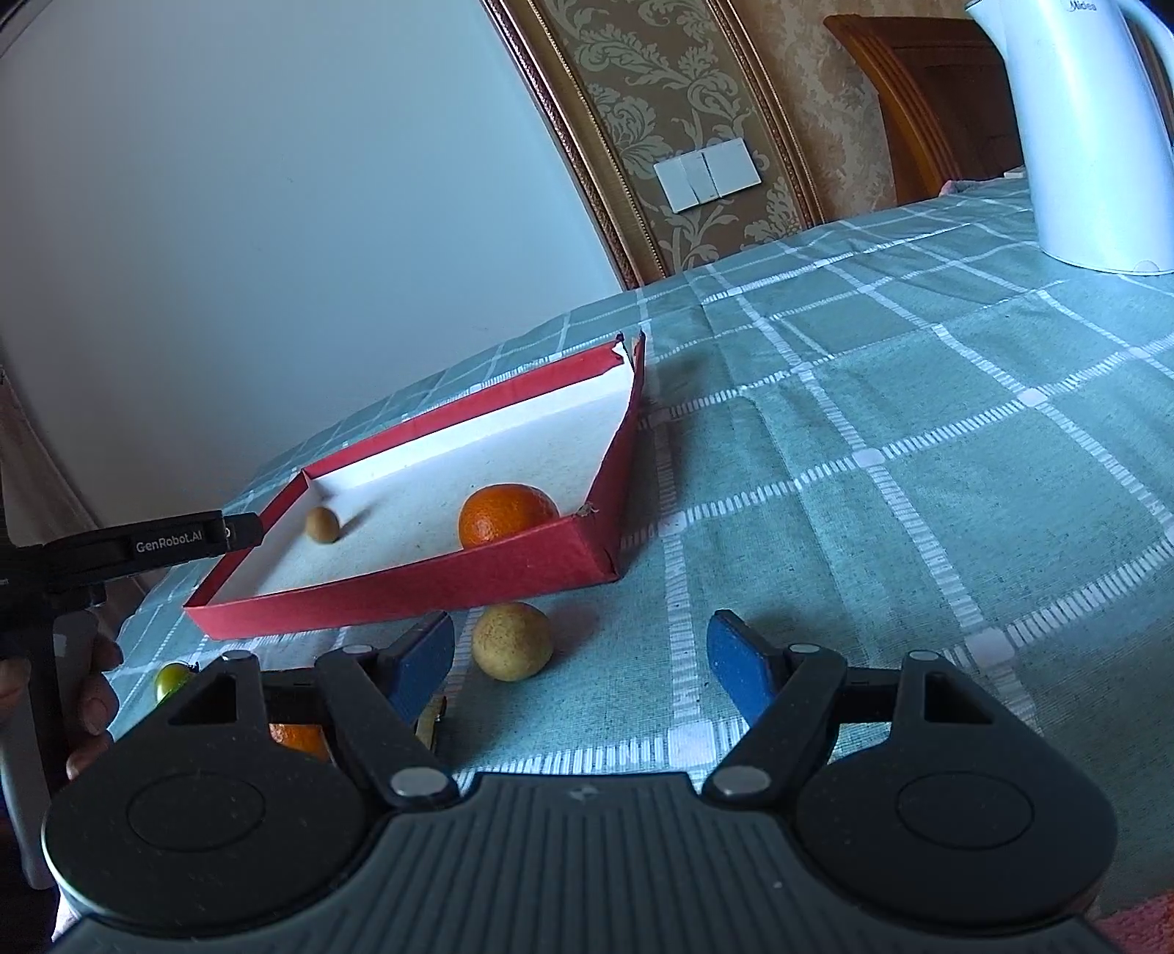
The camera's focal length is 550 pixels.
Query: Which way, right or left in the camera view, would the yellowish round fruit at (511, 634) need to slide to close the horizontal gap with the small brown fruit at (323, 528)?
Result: Left.
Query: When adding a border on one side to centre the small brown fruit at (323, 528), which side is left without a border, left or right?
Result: Right.
